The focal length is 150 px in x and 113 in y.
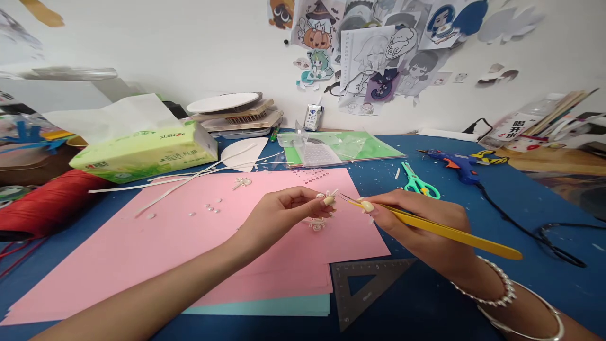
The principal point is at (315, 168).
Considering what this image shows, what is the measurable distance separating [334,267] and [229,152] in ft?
1.17

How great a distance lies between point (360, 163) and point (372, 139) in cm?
15.8

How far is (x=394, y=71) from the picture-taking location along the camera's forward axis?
415mm

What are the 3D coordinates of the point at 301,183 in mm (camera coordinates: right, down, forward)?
(-28, 40, 294)

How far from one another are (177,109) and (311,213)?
0.64 metres

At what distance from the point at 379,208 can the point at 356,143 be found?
0.947 ft

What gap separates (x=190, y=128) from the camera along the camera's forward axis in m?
0.29

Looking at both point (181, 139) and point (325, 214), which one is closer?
point (325, 214)

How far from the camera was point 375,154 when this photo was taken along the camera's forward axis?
37.3 centimetres

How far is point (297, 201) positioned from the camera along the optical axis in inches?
7.46

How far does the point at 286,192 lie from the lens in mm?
171

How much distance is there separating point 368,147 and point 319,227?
0.30 meters

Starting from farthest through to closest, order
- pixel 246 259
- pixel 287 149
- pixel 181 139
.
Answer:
pixel 287 149 > pixel 181 139 > pixel 246 259

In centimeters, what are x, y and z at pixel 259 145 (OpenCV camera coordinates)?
(-14.9, -7.8, 39.3)

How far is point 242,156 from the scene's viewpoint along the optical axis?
1.146ft

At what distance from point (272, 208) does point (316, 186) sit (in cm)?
14.2

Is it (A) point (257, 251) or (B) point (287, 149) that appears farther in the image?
(B) point (287, 149)

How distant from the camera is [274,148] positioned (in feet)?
1.28

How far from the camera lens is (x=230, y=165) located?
320 mm

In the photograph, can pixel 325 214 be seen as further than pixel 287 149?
No

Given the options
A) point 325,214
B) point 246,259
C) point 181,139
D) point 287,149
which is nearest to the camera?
point 246,259

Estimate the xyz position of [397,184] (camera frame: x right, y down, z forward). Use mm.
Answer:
(168, 46, 308)

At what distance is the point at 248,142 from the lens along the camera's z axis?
15.89 inches
